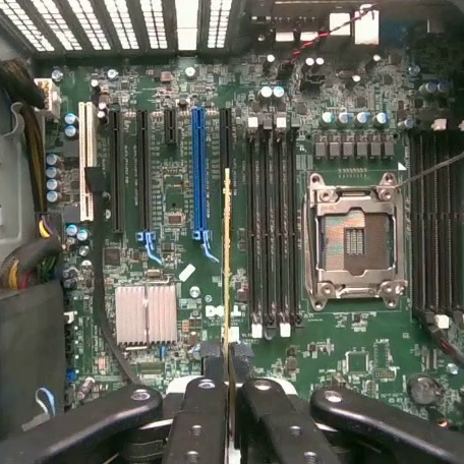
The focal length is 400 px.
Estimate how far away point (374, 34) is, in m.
0.274
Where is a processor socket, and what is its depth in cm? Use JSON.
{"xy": [353, 237], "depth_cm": 30.2}
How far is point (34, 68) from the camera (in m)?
0.297
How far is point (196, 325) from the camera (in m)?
0.301
